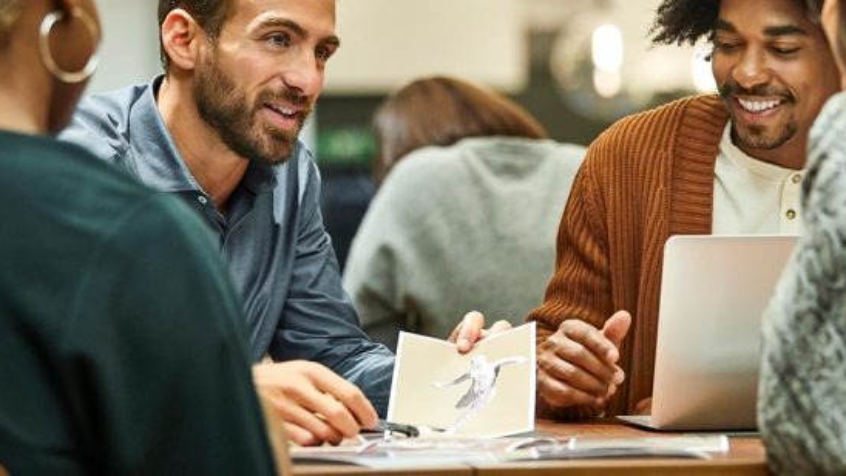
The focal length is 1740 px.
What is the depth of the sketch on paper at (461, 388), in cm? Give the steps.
Edges: (391, 381), (536, 380)
Real size ≈ 20.9 cm
Size in the image = √((536 - 391)² + (381 - 380)²) = 145 px
Depth = focal length × real size / size in the image = 1740 × 20.9 / 145 = 250.8 cm
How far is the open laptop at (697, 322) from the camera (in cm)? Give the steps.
Edges: (728, 235), (685, 432)
Real size ≈ 27.4 cm
Size in the image = √((728 - 685)² + (432 - 235)²) = 202 px
Depth = focal length × real size / size in the image = 1740 × 27.4 / 202 = 236.0 cm
